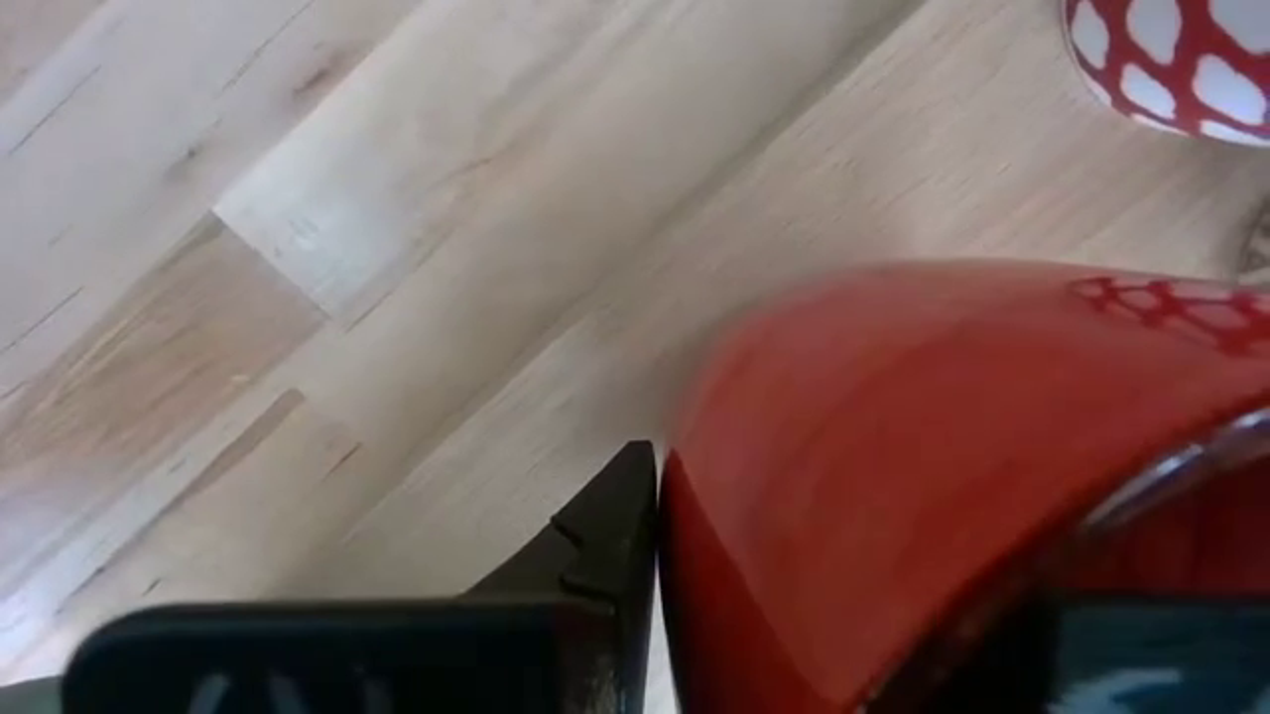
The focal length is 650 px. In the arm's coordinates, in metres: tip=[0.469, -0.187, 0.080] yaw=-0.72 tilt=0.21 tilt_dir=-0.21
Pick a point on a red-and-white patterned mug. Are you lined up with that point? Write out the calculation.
Red-and-white patterned mug: pixel (1171, 56)
Spot straight below the gripper: (663, 399)
Error right in the picture ≈ 0.086 m
Error up in the picture ≈ 0.070 m
Picture right, in the arm's axes = (cos(yaw), sin(yaw)) = (cos(-0.72), sin(-0.72)) = (0.752, -0.659)
Picture up, in the arm's axes = (-sin(yaw), cos(yaw)) = (0.659, 0.752)
Move = error right × picture right + error up × picture up = 0.086 × (0.752, -0.659) + 0.070 × (0.659, 0.752) = (0.111, -0.004) m
Target = tip + move = (0.469, -0.187) + (0.111, -0.004) = (0.580, -0.191) m
Length of the move = √(0.111² + (-0.004)²) = 0.111 m
Lined up (within 0.02 m)? 0.111 ≥ 0.02, so no
